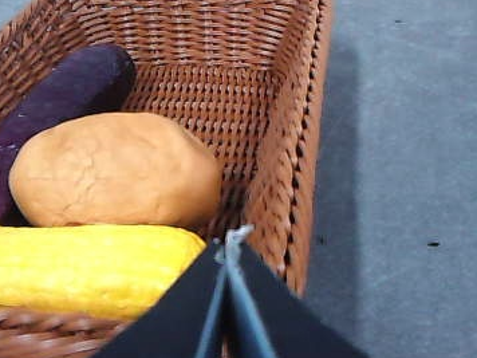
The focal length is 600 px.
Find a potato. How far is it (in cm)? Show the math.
Position in the image: (103, 168)
Opposite edges: (12, 168), (221, 171)
Size in pixels = √((221 - 12)² + (171 - 168)²) = 209 px
Real size ≈ 8.8 cm
Distance = focal length × real size / size in pixels = 600 × 8.8 / 209 = 25.3 cm
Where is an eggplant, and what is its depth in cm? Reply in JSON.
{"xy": [91, 81], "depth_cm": 33.4}
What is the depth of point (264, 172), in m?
0.276
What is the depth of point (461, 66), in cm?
41.1
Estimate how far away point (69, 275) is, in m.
0.215
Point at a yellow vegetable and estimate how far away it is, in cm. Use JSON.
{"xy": [99, 271], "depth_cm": 21.4}
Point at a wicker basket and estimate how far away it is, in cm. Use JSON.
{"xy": [228, 51], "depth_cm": 40.8}
